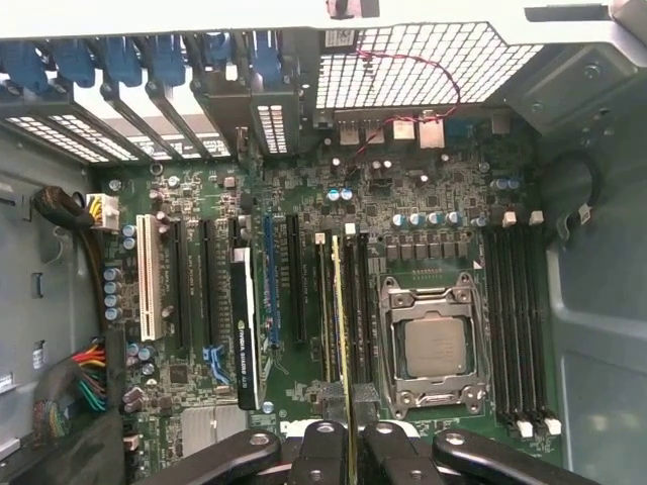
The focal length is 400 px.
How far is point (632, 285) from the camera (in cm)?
22.7
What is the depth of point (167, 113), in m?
0.203
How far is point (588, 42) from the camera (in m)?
0.167
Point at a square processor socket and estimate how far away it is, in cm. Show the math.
Pixel: (435, 341)
Endpoints: (404, 349), (465, 346)
Apparent size = √((465 - 404)² + (349 - 346)²) = 61 px
Physical size ≈ 4.4 cm
Distance from the camera = focal length × physical size / apparent size = 400 × 4.4 / 61 = 28.9 cm
